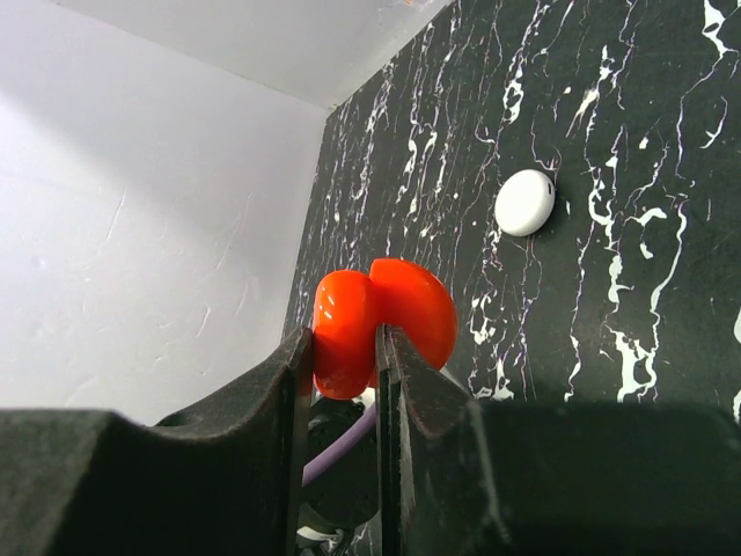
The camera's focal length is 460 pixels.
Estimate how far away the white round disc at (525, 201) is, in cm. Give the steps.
True size ≈ 4.8 cm
Edge pixels: (509, 233), (540, 172)
Size in pixels = √((540 - 509)² + (233 - 172)²) = 68 px
Depth = focal length × true size / size in pixels = 460 × 4.8 / 68 = 32.5 cm
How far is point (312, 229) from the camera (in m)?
0.84
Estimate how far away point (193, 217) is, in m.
0.83
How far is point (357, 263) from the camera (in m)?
0.62
